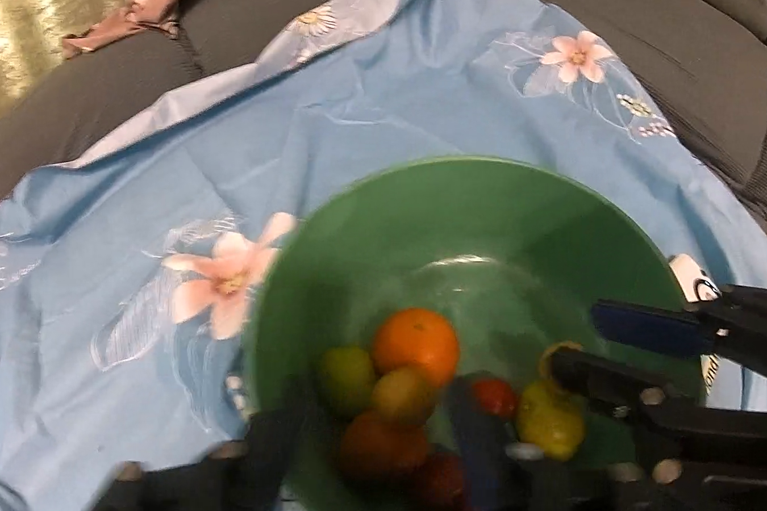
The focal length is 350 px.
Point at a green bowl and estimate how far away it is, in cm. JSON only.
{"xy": [466, 197], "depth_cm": 19.8}
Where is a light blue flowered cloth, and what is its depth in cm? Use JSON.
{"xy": [409, 95], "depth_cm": 38.9}
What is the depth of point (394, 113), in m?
0.359
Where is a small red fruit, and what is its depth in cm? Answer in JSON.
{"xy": [494, 396], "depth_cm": 16.4}
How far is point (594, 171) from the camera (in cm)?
30.4
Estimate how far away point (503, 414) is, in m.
0.162
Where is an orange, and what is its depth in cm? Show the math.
Pixel: (414, 345)
Edges: (375, 334), (459, 354)
Size in pixels = sqrt((459 - 375)^2 + (354 - 334)^2) = 86 px
Actual size: about 4.4 cm
Depth = focal length * actual size / size in pixels = 350 * 4.4 / 86 = 17.9 cm
